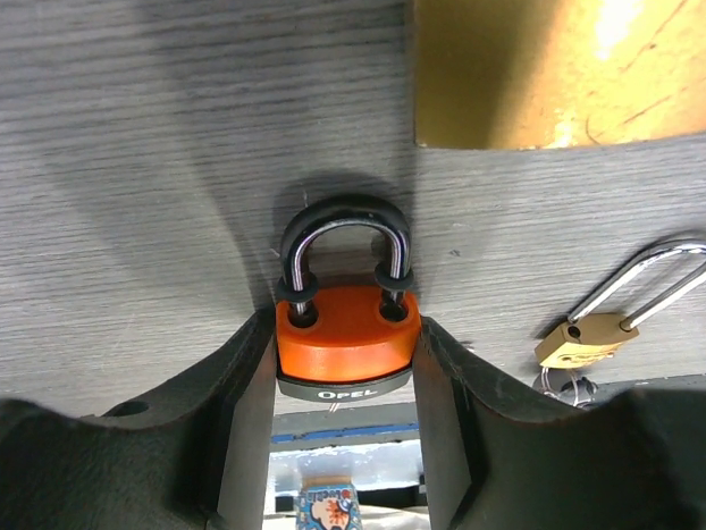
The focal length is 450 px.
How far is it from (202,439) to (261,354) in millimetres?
42

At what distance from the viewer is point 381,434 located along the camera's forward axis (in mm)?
316

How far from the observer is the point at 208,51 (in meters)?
0.07

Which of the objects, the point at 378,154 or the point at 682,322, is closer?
the point at 378,154

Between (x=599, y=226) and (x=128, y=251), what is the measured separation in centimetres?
12.2

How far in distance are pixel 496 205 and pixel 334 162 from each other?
0.136 ft

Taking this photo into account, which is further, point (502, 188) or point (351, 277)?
point (351, 277)

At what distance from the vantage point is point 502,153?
0.298ft

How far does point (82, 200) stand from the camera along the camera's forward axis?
0.310 feet

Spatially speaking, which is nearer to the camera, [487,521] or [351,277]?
[487,521]

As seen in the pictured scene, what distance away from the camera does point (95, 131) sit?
7.9cm

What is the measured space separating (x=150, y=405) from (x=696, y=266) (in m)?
0.16

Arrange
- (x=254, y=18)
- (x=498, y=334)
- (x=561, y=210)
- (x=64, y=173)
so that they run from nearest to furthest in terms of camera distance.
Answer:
(x=254, y=18) < (x=64, y=173) < (x=561, y=210) < (x=498, y=334)

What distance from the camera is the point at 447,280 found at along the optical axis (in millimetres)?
136

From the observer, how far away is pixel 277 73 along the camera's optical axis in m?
0.07

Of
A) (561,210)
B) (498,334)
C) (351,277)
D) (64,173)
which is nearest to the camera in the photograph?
(64,173)

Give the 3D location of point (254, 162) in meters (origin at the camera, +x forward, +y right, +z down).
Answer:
(0.089, -0.019, -0.020)

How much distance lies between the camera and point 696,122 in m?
0.06

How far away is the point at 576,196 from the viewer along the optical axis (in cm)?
10.5

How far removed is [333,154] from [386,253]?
3.7 centimetres

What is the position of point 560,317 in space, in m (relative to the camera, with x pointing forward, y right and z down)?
(0.168, 0.079, 0.020)

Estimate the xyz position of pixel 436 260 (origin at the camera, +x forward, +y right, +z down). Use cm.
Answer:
(12.6, 2.4, -0.1)

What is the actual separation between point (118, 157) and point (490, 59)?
69 millimetres
